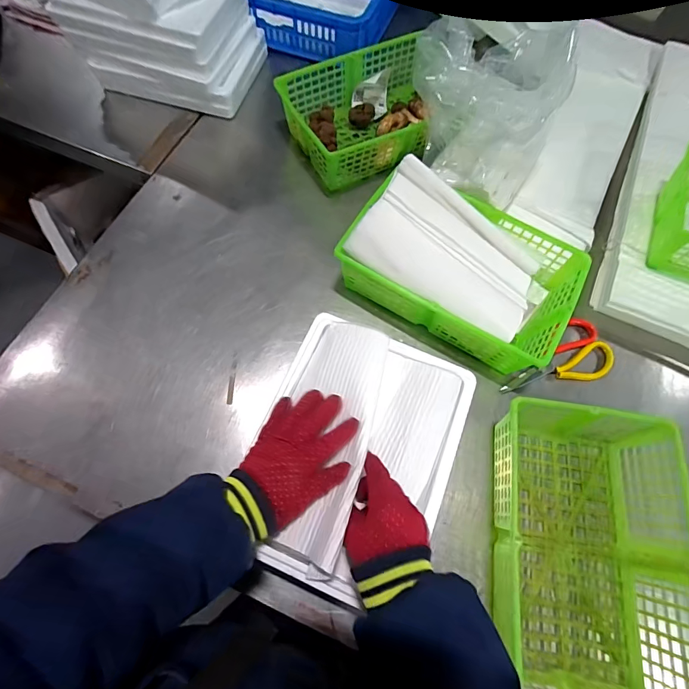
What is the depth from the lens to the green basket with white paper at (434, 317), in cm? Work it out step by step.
Opposite edges: (352, 223), (566, 329)
True size across the line of sight ≈ 38.3 cm
Apparent size = √((566 − 352)² + (329 − 223)²) = 239 px
Focal length ≈ 390 px
Depth = focal length × true size ÷ apparent size = 390 × 38.3 ÷ 239 = 62.5 cm
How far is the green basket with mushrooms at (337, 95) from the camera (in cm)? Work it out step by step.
Opposite edges: (273, 82), (420, 33)
True size across the line of sight ≈ 30.7 cm
Apparent size = √((420 − 273)² + (82 − 33)²) = 155 px
Depth = focal length × true size ÷ apparent size = 390 × 30.7 ÷ 155 = 77.2 cm
